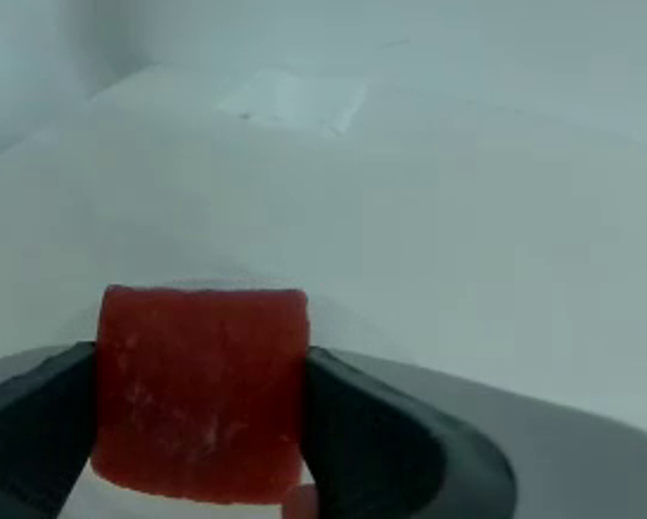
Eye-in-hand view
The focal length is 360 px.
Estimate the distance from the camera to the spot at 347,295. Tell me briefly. Estimated at 20.5 centimeters.
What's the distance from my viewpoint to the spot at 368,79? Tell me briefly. 33.8 centimeters or so.
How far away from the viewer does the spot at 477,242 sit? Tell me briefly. Roughly 22.7 centimeters.
